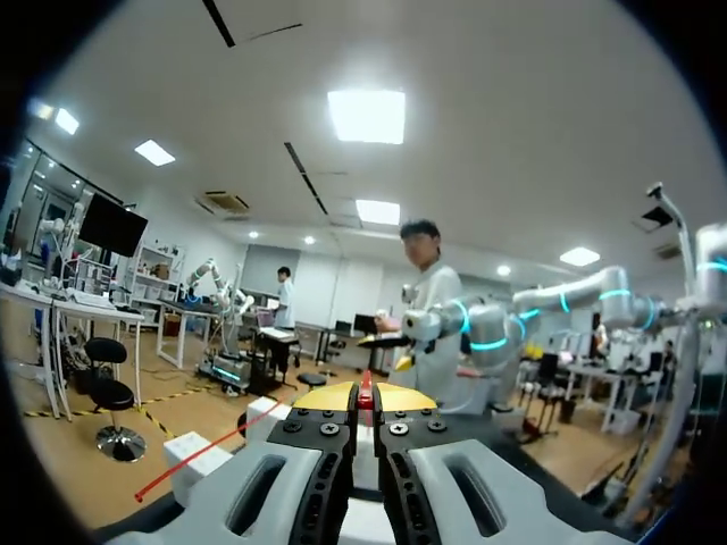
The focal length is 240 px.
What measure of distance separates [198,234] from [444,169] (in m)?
4.948

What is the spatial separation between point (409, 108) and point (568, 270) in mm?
4731

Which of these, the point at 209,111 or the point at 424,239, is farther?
the point at 209,111

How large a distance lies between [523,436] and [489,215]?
2794mm

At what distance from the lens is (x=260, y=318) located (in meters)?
2.380

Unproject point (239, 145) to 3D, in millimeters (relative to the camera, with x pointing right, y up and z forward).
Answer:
(-1441, 1496, 2078)

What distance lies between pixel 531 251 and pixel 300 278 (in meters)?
4.919

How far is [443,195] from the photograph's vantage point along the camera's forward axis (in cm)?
269.1

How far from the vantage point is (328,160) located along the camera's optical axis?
2.354 metres

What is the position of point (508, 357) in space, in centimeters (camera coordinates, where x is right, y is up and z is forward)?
(37.4, -20.6, 54.8)

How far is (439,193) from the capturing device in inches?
105.10

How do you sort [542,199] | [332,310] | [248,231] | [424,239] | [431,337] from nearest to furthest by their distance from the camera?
[431,337]
[424,239]
[542,199]
[248,231]
[332,310]

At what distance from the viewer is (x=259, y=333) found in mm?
2292

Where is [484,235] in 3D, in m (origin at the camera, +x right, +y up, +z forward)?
(1.845, 0.723, 3.503)

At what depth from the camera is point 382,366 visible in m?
4.919

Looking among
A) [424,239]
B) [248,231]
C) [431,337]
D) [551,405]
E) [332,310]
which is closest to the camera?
[431,337]

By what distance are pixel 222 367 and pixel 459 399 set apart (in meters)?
2.426

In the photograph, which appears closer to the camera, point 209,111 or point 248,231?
point 209,111

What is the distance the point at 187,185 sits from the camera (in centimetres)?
292.1

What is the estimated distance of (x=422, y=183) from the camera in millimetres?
2529

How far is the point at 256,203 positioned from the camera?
3597 mm

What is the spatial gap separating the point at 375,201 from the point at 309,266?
292.3 centimetres

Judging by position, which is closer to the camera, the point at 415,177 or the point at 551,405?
the point at 415,177
